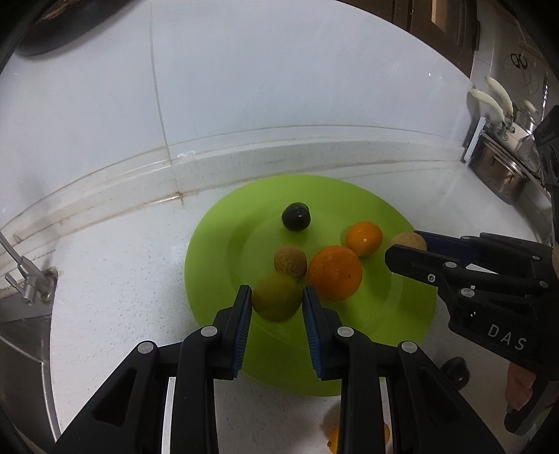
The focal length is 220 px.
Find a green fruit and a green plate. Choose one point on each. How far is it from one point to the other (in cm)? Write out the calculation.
Green fruit: at (276, 295), depth ≈ 10.6 cm
Green plate: at (236, 241), depth ≈ 18.4 cm
Difference across the image ≈ 4.4 cm
Depth difference = 18.4 - 10.6 = 7.8 cm
Straight-line distance = √(difference across the image² + depth difference²) = √(4.4² + 7.8²) = 9.0 cm
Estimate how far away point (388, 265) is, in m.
0.125
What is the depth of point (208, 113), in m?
0.195
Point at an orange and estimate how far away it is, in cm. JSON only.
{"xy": [334, 271], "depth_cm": 13.7}
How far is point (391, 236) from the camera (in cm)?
19.2
